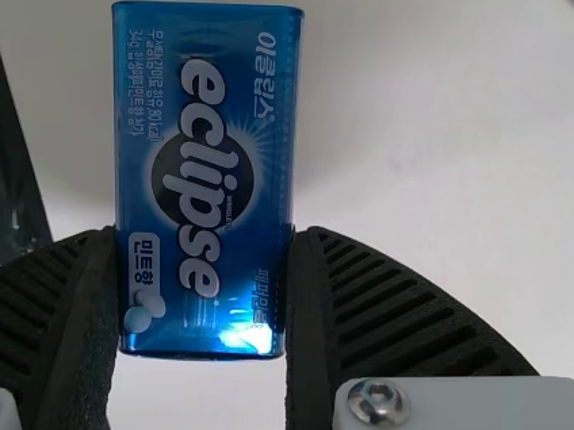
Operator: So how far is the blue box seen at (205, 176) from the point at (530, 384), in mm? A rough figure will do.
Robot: 66
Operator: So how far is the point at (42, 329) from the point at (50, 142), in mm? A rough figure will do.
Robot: 82
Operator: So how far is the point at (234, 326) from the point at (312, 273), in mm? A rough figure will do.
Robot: 23
